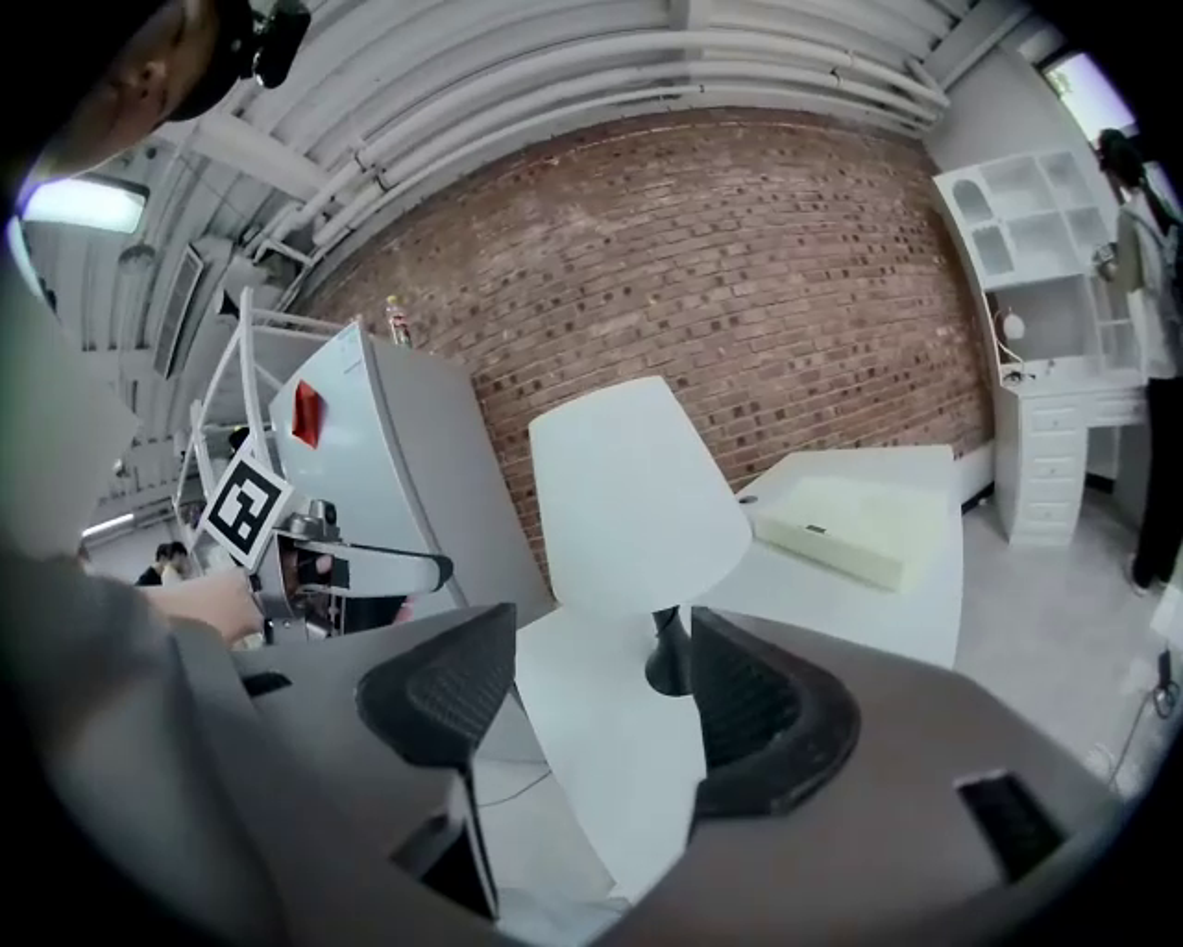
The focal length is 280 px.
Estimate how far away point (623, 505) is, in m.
0.212
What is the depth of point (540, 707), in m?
0.330
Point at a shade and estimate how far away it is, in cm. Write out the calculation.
Location: (642, 518)
Opposite edges: (596, 393), (667, 605)
Apparent size = √((667 − 596)² + (605 − 393)²) = 224 px
Physical size ≈ 17.4 cm
Depth = focal length × physical size ÷ apparent size = 280 × 17.4 ÷ 224 = 21.8 cm
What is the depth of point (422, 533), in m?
0.591
